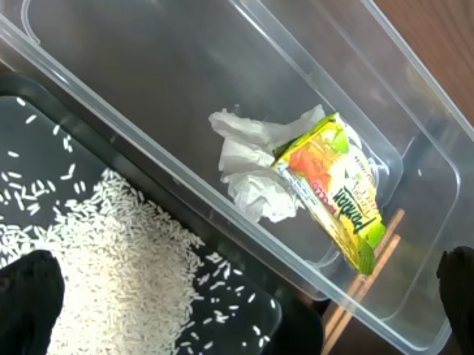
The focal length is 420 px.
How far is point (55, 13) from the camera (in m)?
0.245
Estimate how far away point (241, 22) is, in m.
0.299
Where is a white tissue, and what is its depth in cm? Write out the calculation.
Location: (258, 191)
Edges: (267, 123), (273, 221)
Size in the image = sqrt((273 - 267)^2 + (221 - 123)^2) = 98 px
True size: about 6.5 cm
Depth = focal length * true size / size in the image = 420 * 6.5 / 98 = 27.9 cm
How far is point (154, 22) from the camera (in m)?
0.272
